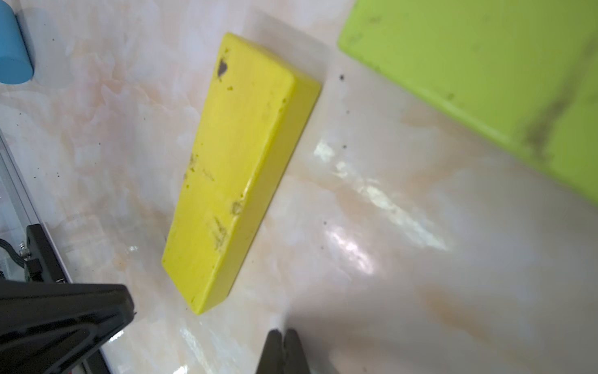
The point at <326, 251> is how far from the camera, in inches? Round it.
3 in
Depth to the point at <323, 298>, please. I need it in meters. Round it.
0.08 m
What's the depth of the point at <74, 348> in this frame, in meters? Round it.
0.09 m
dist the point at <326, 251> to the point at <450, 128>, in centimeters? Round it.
4 cm
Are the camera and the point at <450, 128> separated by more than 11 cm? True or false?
False
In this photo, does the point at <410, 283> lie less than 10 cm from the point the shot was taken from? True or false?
True
